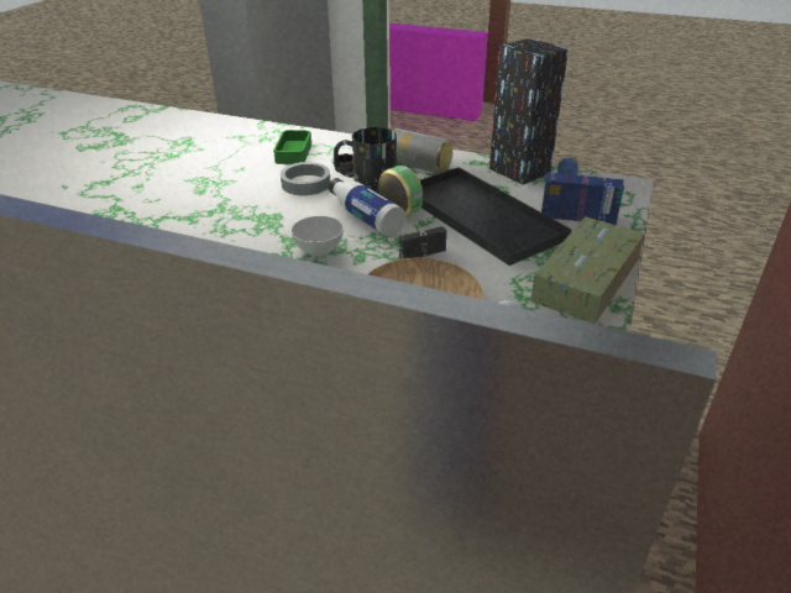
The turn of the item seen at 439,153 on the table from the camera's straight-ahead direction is 59°.
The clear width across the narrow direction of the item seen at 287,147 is 0.052 m.
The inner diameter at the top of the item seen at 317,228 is 0.080 m.
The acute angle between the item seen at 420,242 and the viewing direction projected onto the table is 66°.
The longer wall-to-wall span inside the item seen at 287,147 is 0.103 m.
